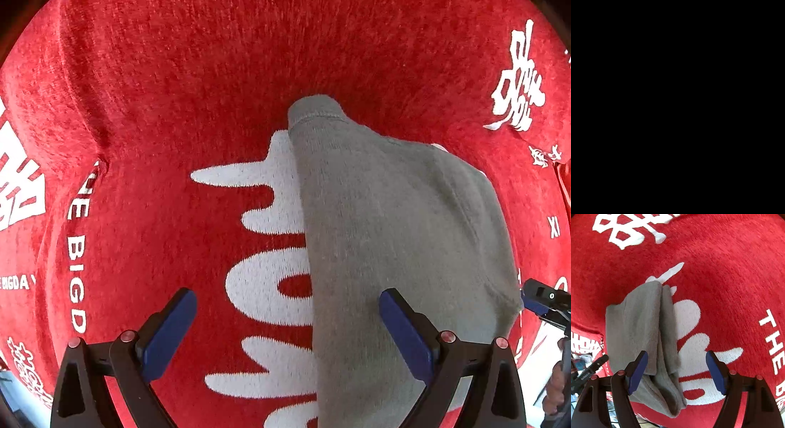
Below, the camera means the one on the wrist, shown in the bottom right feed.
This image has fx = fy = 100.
The range from the camera to pixel [672, 379] is 170 mm.
By my estimate, the red cloth near [737, 279] is 147 mm from the camera.
As the crow flies, pixel [672, 379] to the red cloth near [737, 279] is 219 mm.
In the comparison between pixel [640, 300] and pixel [758, 347], the closer to the camera is pixel [758, 347].
Comparing pixel [678, 268] with pixel [627, 403], the nearer to the camera is pixel [627, 403].
In this image, the depth of pixel [678, 331] is roughly 181 mm.
